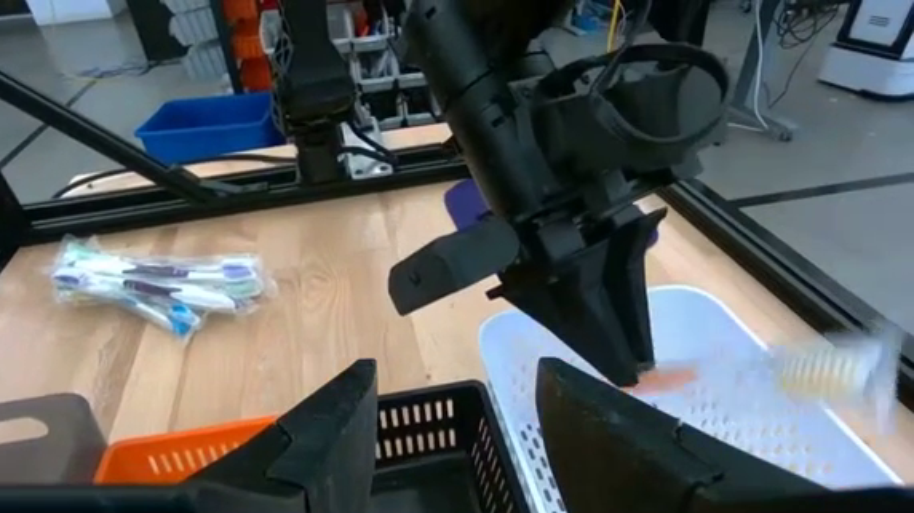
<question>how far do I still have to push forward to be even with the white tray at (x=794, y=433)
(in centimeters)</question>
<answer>About 11.7 cm</answer>
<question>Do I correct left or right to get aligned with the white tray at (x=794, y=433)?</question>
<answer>Right</answer>
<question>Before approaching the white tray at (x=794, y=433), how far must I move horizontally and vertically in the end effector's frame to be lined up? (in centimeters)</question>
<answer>Right: 18.3 cm, then down: 10.0 cm</answer>
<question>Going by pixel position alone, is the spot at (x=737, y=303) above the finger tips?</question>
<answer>Yes</answer>
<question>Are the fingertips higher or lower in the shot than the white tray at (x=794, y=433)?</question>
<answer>Higher</answer>
